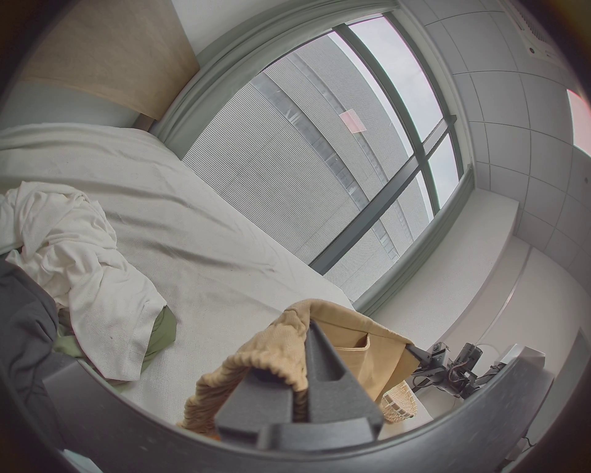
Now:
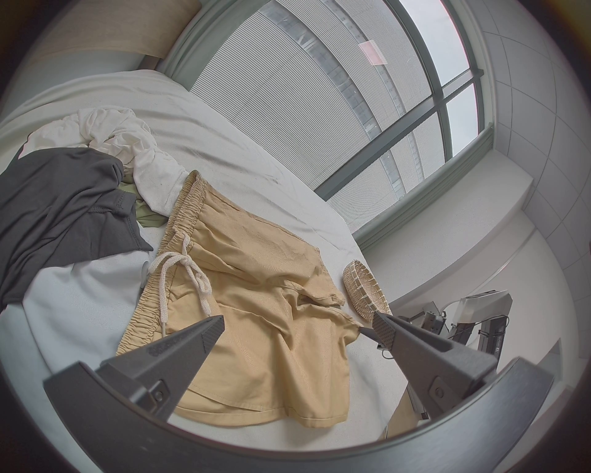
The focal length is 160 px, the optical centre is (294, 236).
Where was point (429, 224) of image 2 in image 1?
[428, 281]
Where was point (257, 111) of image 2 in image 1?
[249, 186]
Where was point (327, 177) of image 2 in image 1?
[322, 249]
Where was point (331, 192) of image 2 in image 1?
[327, 265]
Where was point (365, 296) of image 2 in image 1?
[392, 403]
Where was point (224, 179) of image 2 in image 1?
[208, 289]
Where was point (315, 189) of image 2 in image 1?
[311, 263]
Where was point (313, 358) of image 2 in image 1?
out of view
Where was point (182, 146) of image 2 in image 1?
[155, 240]
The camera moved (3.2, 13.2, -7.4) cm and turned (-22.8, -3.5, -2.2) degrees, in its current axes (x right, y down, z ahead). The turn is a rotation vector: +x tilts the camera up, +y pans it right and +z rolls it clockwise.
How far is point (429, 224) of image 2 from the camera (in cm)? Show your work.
In image 1: (428, 281)
Lens distortion: too large to triangulate
Depth by eye ≈ 161.7 cm
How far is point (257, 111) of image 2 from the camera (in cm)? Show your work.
In image 1: (249, 186)
Lens distortion: too large to triangulate
Depth by eye ≈ 89.8 cm
